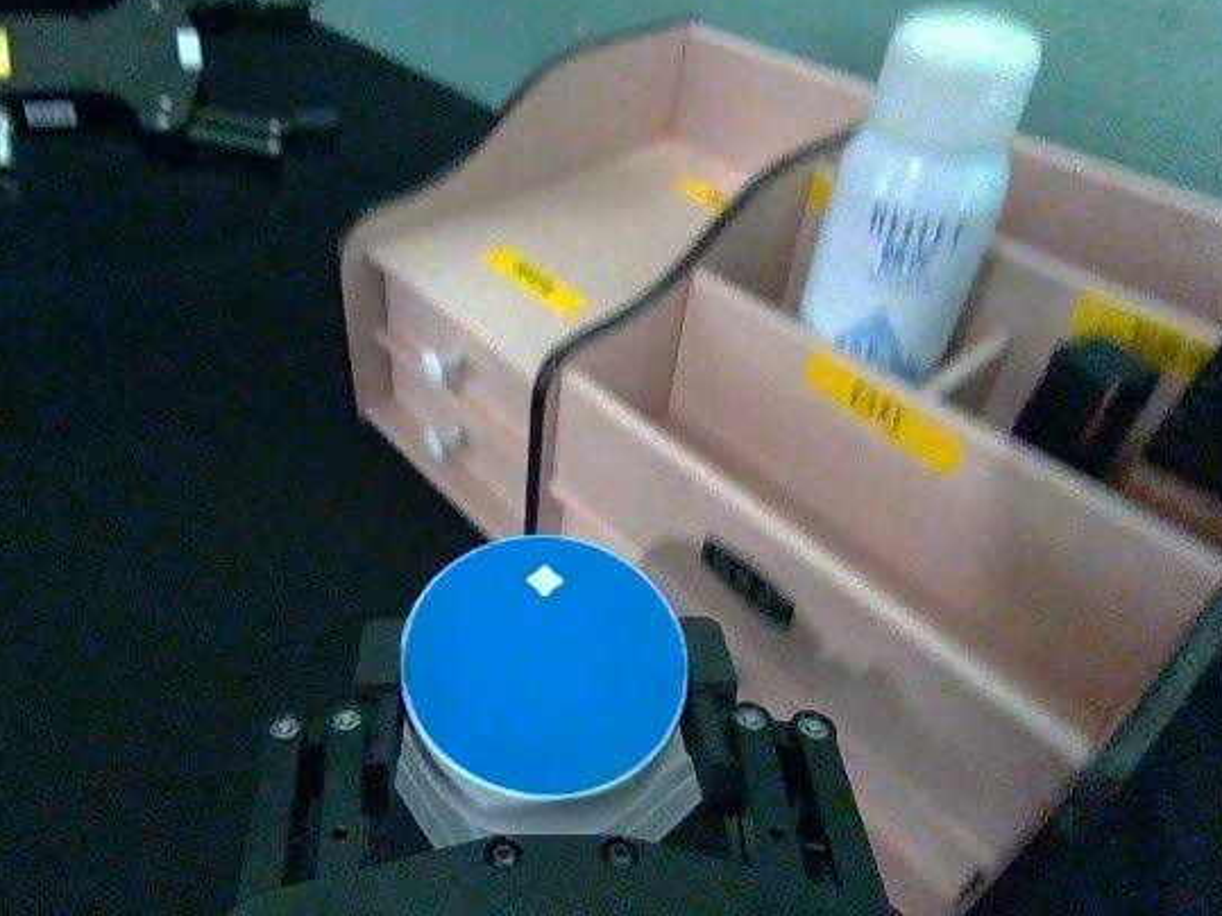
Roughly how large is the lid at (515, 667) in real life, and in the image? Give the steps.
Physical size ≈ 4.5 cm
Opposite edges: (402, 667), (685, 667)
Apparent size = 685 − 402 = 283 px
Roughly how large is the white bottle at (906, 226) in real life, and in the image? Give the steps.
Physical size ≈ 9.6 cm
Opposite edges: (863, 359), (979, 10)
Apparent size = √((979 − 863)² + (359 − 10)²) = 368 px
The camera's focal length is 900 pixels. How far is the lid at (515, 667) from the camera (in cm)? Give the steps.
Depth = focal length × physical size ÷ apparent size = 900 × 4.5 ÷ 283 = 14.3 cm
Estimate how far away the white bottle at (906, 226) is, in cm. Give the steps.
Depth = focal length × physical size ÷ apparent size = 900 × 9.6 ÷ 368 = 23.5 cm
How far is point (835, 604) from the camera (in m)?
0.22
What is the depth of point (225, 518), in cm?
34.8
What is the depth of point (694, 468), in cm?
24.3
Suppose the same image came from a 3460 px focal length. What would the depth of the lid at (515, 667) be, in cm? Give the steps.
Depth = focal length × physical size ÷ apparent size = 3460 × 4.5 ÷ 283 = 55.0 cm
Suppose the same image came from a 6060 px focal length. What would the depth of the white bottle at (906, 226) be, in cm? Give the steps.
Depth = focal length × physical size ÷ apparent size = 6060 × 9.6 ÷ 368 = 158.1 cm
